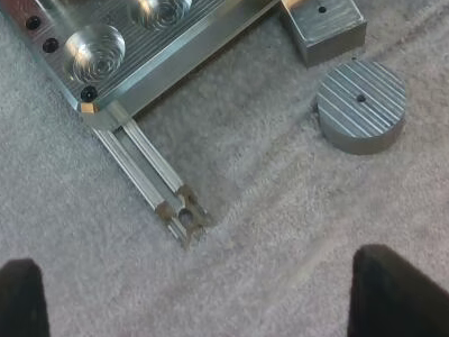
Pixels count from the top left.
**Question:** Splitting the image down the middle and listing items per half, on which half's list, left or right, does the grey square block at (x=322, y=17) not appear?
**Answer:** Left.

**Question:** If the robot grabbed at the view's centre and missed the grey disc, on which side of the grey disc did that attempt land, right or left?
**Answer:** Left.

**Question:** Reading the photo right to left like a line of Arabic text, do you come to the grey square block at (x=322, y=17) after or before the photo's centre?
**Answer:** Before.

